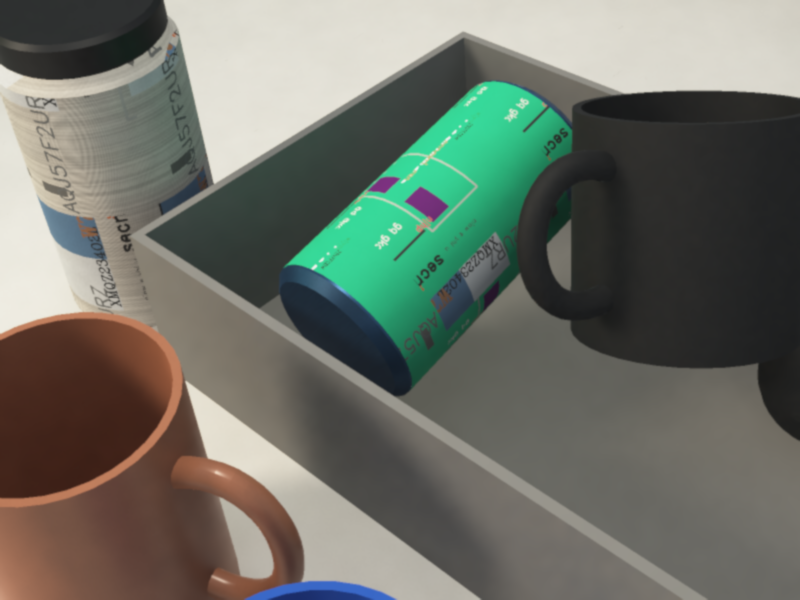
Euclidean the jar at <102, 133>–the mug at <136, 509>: 17.4 cm
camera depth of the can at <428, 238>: 41.3 cm
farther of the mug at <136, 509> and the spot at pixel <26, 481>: the spot at pixel <26, 481>
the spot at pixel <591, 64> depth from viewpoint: 66.5 cm
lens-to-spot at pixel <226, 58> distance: 70.3 cm
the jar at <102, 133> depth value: 44.9 cm
